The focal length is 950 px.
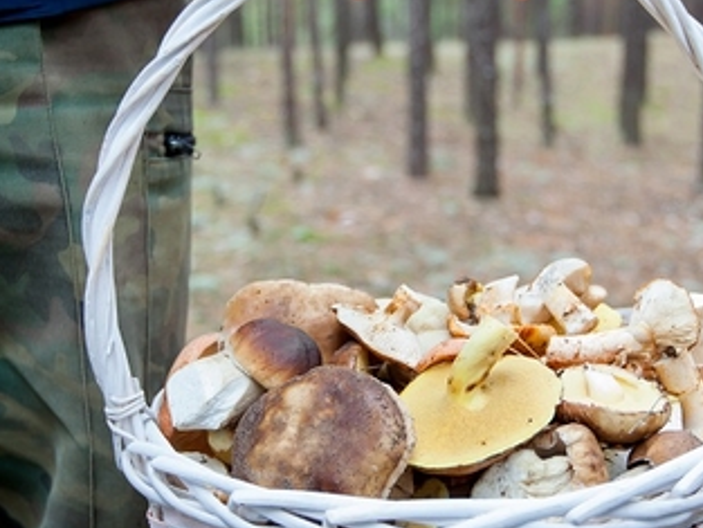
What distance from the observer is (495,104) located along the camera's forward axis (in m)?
7.76

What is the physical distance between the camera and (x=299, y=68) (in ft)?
58.6

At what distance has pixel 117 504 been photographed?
1.34 meters

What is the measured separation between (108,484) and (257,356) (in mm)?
379

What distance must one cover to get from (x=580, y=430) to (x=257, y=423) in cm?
35

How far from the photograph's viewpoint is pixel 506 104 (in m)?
14.3

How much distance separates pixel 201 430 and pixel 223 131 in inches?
382

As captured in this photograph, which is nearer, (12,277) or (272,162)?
(12,277)

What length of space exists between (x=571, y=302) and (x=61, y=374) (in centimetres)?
71

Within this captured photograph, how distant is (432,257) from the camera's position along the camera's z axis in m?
5.78

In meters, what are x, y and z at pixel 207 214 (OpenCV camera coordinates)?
(-1.00, -0.34, 6.76)

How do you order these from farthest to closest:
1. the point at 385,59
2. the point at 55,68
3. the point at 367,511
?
1. the point at 385,59
2. the point at 55,68
3. the point at 367,511

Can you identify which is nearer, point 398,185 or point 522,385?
point 522,385

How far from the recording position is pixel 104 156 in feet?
3.34

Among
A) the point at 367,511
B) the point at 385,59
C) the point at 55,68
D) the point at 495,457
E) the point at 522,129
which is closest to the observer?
the point at 367,511

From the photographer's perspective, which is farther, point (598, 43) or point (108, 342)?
point (598, 43)

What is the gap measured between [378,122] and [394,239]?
589 centimetres

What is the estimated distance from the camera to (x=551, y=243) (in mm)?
6274

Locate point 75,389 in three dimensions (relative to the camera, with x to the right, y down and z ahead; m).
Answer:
(-0.38, 0.17, 1.33)

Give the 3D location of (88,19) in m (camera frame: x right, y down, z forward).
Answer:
(-0.36, -0.33, 1.35)

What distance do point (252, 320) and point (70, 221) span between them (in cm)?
32

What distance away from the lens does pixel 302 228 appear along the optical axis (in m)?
6.34

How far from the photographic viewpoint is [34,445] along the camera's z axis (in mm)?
1398
